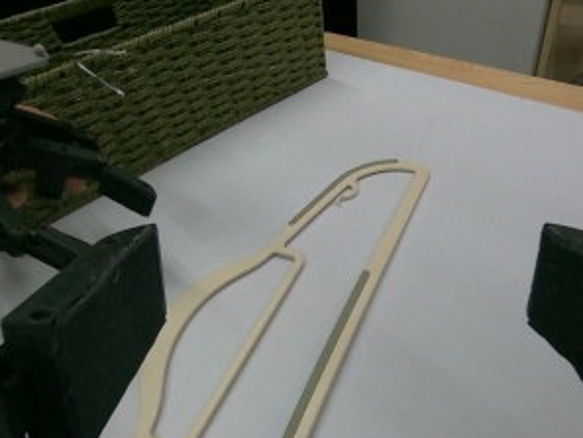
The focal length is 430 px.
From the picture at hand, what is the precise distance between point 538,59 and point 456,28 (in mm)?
296

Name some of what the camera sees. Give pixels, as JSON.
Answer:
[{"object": "hanger", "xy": [291, 248]}]

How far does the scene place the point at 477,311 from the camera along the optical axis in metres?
0.26

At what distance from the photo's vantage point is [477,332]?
0.24 m

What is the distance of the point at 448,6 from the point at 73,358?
5.480ft

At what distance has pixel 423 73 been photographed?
0.51 m

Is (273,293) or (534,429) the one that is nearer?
(534,429)

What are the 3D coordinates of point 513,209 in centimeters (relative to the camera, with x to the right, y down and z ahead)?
(16.7, -0.7, 31.4)

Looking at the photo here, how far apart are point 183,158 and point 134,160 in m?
0.05

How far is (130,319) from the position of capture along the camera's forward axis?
0.08 metres

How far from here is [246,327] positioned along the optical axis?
0.28 metres

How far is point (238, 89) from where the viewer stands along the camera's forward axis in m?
0.46

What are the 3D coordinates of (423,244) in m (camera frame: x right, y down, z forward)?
(0.094, 0.018, 0.302)

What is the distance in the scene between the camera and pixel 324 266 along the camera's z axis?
30.3 centimetres

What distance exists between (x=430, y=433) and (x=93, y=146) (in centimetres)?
27.4

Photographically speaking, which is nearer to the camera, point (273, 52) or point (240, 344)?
point (240, 344)

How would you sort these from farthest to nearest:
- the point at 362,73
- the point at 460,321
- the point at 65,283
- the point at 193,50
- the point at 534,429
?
the point at 362,73
the point at 193,50
the point at 460,321
the point at 534,429
the point at 65,283

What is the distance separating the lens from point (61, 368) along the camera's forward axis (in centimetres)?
6.2
